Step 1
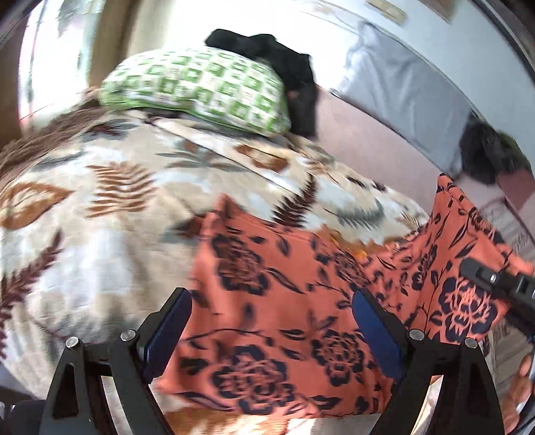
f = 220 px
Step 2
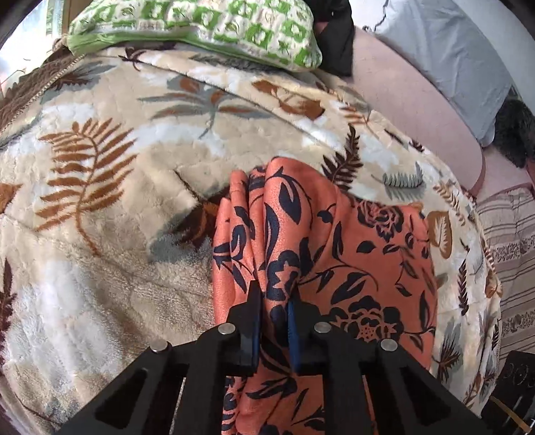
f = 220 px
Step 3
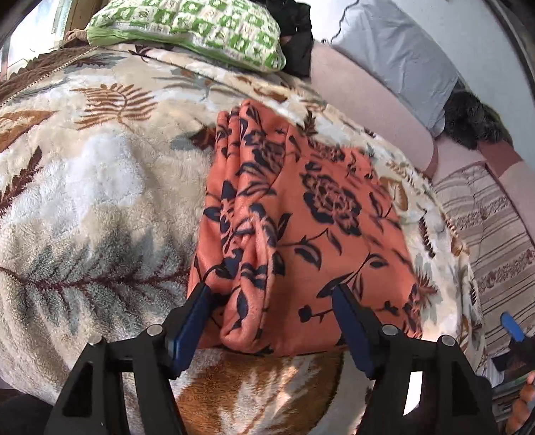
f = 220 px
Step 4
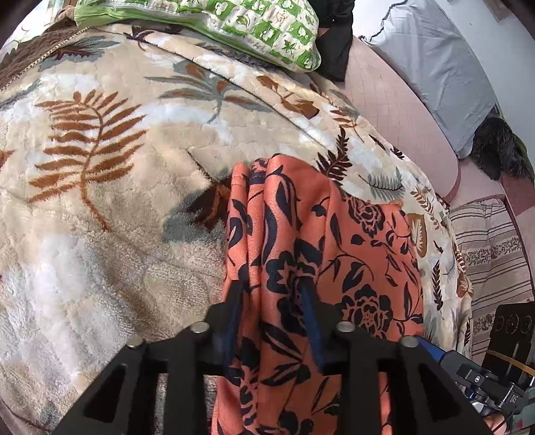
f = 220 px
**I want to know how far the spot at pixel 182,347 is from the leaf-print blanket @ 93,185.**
0.119 metres

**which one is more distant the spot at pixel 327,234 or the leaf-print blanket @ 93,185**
the spot at pixel 327,234

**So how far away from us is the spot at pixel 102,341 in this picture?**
0.076 metres

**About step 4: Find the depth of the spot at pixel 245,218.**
0.140 metres

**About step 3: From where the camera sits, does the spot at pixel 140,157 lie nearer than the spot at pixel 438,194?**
yep

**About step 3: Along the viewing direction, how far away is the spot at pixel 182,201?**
0.164 metres

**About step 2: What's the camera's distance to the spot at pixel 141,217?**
0.147 metres

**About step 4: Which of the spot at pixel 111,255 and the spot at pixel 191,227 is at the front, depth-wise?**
the spot at pixel 111,255

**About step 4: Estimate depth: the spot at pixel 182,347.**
0.063 metres

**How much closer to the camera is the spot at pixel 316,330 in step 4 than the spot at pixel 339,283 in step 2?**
0.062 metres

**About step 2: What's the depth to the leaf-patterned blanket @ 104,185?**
0.147 metres

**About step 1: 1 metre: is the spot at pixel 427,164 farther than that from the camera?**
nope

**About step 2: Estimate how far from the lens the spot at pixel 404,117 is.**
0.437 metres

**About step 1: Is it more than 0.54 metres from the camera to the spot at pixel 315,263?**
nope

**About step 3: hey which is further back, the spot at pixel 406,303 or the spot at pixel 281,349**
the spot at pixel 406,303

